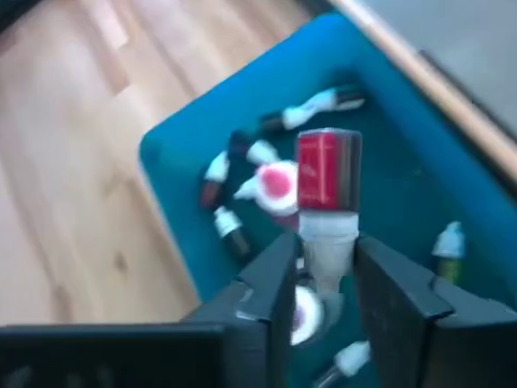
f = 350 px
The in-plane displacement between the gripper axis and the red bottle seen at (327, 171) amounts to 0.3 cm to the left and 2.8 cm up.
